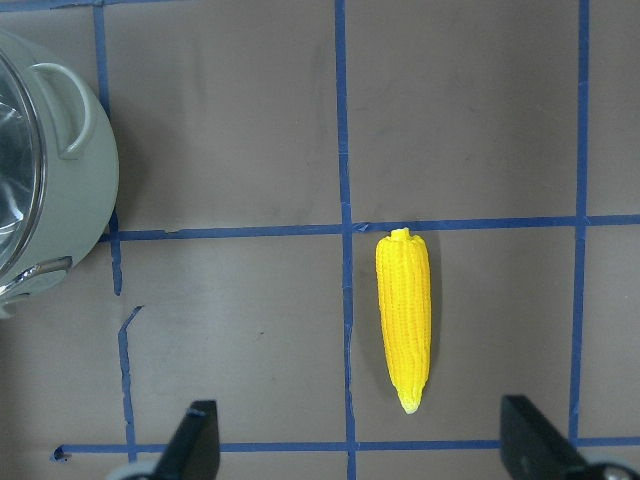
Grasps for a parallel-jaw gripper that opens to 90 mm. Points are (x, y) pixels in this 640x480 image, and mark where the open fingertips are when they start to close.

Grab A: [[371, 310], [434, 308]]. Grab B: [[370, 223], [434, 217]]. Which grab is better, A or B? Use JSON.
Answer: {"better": "A", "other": "off_balance"}

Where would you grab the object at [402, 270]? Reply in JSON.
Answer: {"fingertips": [[370, 323], [437, 317]]}

